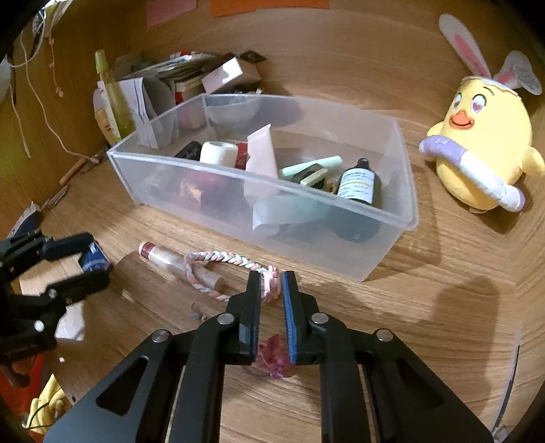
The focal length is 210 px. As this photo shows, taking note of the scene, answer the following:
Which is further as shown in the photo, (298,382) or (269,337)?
(269,337)

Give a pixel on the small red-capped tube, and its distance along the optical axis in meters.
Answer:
(170, 261), 0.149 meters

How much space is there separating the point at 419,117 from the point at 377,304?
30.5cm

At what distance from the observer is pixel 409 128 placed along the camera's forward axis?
264 mm

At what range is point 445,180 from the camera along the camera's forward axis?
7.31 inches

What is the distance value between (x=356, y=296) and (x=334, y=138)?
17.8cm

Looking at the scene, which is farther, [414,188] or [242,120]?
[242,120]

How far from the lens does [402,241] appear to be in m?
0.165

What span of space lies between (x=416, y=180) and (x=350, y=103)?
16.6cm

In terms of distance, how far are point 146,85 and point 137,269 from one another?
261 mm

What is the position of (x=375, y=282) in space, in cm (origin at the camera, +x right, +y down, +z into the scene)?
(8.2, 4.3, 14.3)

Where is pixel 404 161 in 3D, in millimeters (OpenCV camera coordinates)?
(95, -46, 120)

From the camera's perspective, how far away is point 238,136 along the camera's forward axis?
0.916 feet

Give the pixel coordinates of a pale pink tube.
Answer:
(261,153)

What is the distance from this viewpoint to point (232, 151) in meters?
0.200

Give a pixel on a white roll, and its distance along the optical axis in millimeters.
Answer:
(218, 153), 195 millimeters

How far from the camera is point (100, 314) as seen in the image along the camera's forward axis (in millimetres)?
130

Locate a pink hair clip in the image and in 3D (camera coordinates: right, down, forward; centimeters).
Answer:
[273,358], at (0.3, 8.1, 11.2)

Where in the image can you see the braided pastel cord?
[218, 269]

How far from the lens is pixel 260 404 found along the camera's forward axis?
0.094 meters

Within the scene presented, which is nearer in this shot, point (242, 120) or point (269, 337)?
point (269, 337)

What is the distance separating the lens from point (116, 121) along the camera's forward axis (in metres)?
0.265

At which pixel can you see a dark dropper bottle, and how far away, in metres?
(358, 186), 0.149 metres
